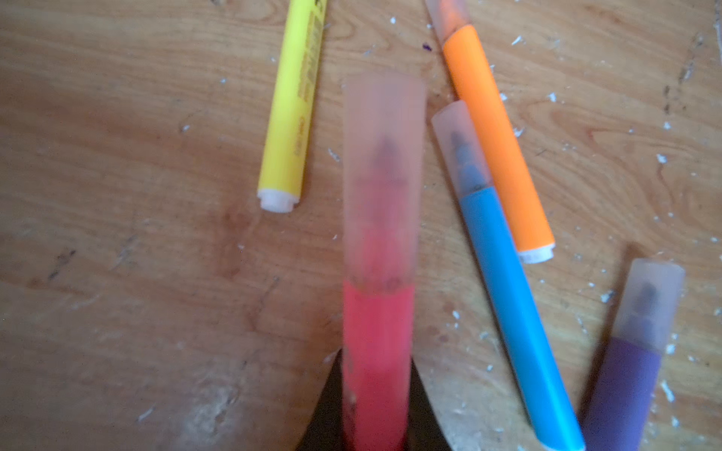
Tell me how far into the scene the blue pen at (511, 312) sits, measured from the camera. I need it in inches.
3.9 in
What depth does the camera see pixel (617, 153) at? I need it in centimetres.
12.8 cm
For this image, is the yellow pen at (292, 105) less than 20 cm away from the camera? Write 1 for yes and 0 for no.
1
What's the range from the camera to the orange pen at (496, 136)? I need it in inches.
4.2 in
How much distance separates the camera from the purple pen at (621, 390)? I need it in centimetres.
9.9 cm
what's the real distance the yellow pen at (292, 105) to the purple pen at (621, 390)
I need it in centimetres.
16.5 cm
